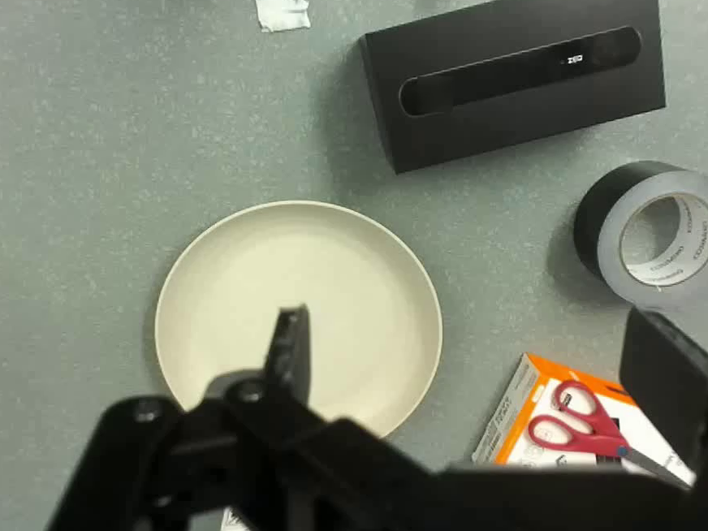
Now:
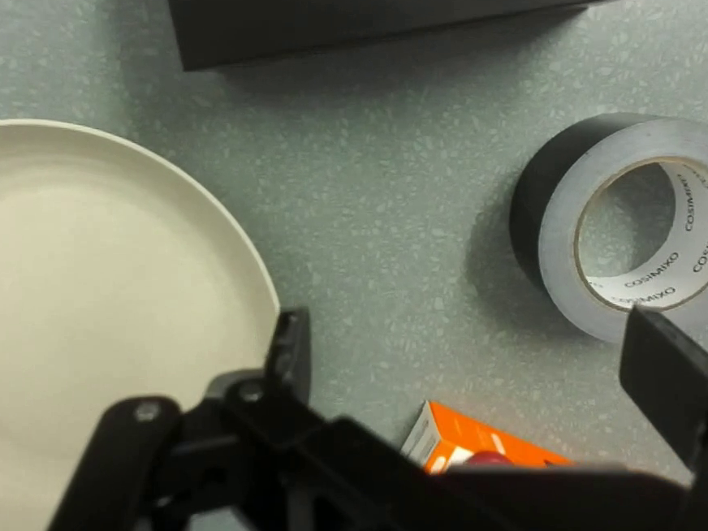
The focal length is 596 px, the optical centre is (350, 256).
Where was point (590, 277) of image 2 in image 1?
[628, 265]
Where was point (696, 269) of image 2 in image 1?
[695, 256]
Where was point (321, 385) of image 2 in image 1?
[453, 347]
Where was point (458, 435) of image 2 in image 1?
[549, 372]
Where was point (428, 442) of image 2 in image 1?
[530, 378]
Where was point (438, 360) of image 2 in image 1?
[529, 326]
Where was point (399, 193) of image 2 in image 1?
[501, 222]
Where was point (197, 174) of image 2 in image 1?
[374, 221]
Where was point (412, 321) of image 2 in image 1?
[512, 302]
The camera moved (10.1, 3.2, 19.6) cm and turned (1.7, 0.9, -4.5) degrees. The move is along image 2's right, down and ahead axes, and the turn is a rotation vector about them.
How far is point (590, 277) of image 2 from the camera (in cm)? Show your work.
In image 1: (628, 265)
Lens distortion: small
Corrected for the turn = (628, 265) rotated by (-1.7, -0.9, 4.5) degrees = (615, 304)
Parallax in y = 304 - 277 = 27 px
Pixels from centre = 304 - 256 = 48 px
Depth = (focal length * move down - pixels from centre * move ahead) / parallax = (596 * 3.2 - 48 * 19.6) / 27 = (1907.2 - 940.8) / 27 = 966.4 / 27 = 35.8 cm
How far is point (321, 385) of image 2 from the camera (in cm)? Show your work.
In image 1: (453, 347)
Lens distortion: small
Corrected for the turn = (453, 347) rotated by (-1.7, -0.9, 4.5) degrees = (436, 372)
Parallax in x = 436 - 321 = 115 px
Pixels from centre = 436 - 350 = 86 px
Depth = (focal length * move right - pixels from centre * move ahead) / parallax = (596 * 10.1 - 86 * 19.6) / 115 = (6019.6 - 1685.6) / 115 = 4334 / 115 = 37.7 cm
